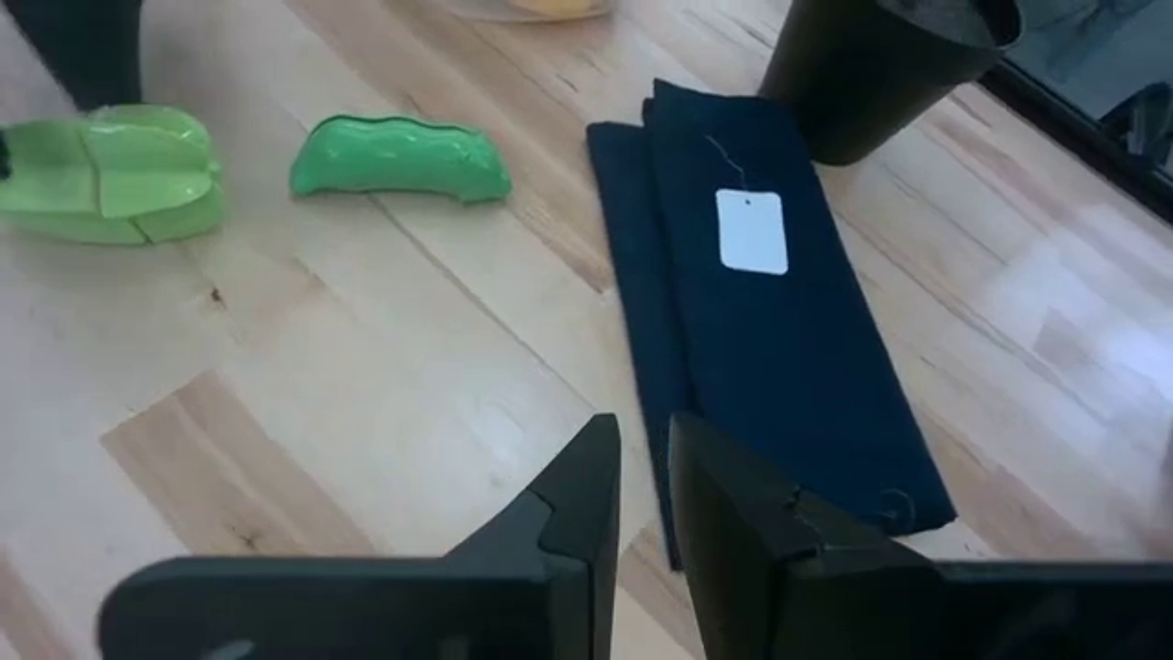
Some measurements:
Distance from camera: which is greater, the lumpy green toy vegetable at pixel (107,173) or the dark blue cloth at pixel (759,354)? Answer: the dark blue cloth
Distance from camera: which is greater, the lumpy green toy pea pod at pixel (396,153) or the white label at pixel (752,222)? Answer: the white label
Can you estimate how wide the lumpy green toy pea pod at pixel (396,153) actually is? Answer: approximately 3.1 cm
